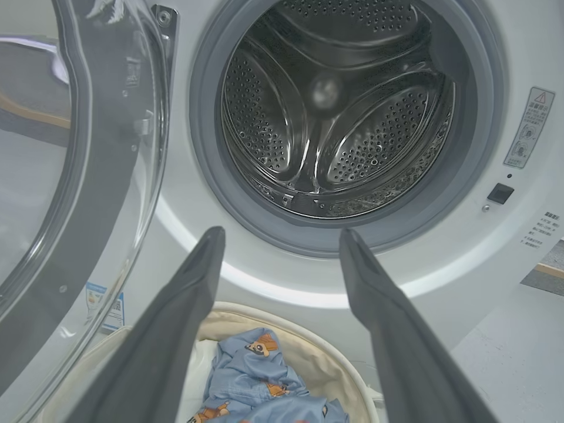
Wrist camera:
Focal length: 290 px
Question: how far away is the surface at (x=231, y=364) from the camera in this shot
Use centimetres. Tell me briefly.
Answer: The surface at (x=231, y=364) lies at roughly 35.4 cm from the camera.

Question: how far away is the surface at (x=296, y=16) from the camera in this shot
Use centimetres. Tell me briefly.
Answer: The surface at (x=296, y=16) lies at roughly 48.5 cm from the camera.

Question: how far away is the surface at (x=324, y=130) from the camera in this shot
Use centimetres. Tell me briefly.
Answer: The surface at (x=324, y=130) lies at roughly 59.1 cm from the camera.

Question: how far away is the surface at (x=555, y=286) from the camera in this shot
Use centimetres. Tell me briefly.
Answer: The surface at (x=555, y=286) lies at roughly 108.6 cm from the camera.

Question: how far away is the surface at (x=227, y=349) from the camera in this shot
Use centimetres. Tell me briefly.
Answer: The surface at (x=227, y=349) lies at roughly 38.2 cm from the camera.

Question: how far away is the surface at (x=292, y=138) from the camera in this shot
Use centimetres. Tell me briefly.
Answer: The surface at (x=292, y=138) lies at roughly 61.5 cm from the camera.

